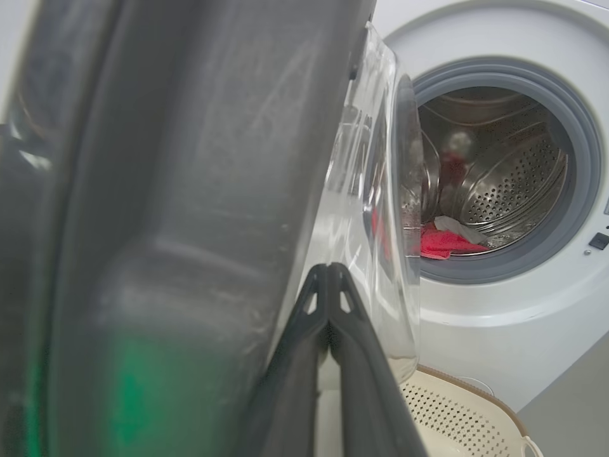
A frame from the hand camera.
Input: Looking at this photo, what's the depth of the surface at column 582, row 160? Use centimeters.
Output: The surface at column 582, row 160 sits about 35 cm away.
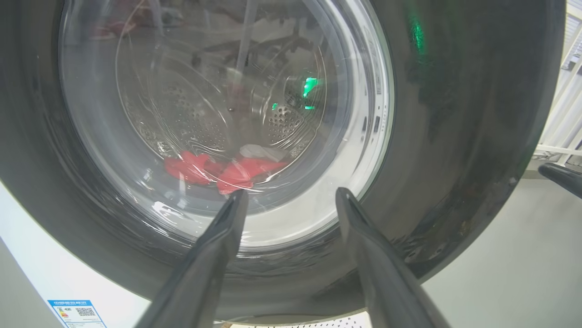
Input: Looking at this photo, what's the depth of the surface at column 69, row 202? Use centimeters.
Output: The surface at column 69, row 202 sits about 23 cm away.
